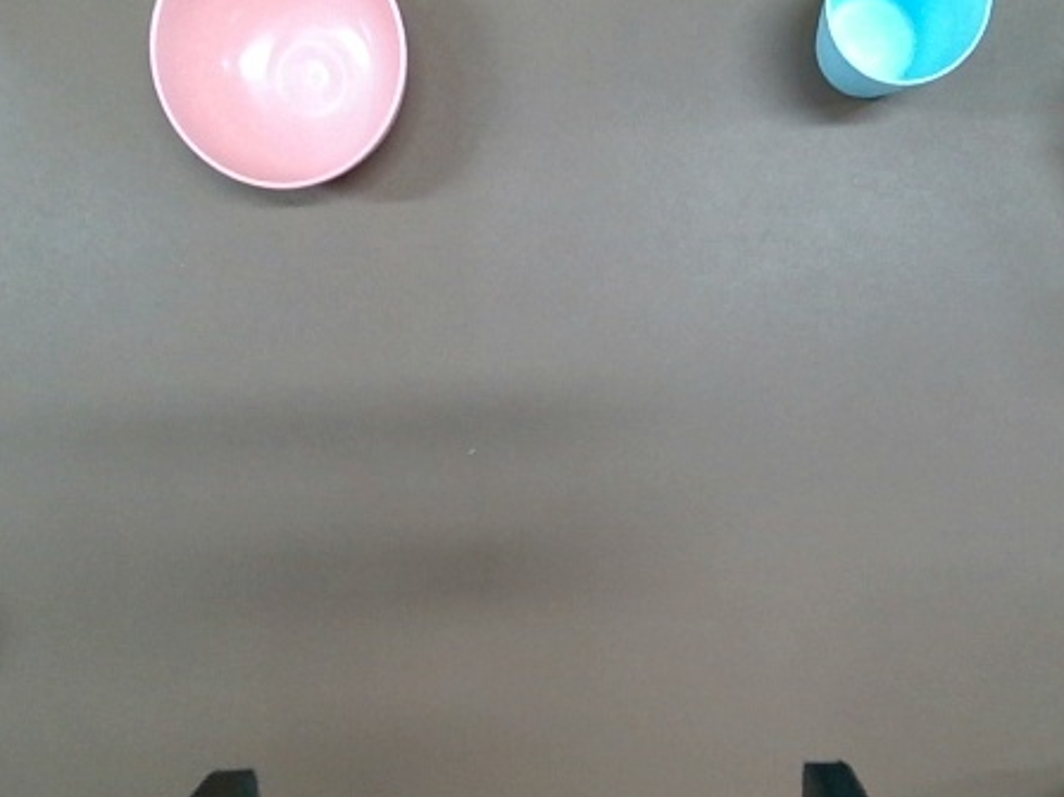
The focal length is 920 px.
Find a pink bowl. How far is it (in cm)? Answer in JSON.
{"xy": [274, 20], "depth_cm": 49.8}
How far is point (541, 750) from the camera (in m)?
0.579
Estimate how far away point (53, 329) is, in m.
0.551
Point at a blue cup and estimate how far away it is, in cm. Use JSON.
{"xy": [905, 15], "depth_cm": 49.4}
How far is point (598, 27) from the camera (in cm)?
50.9
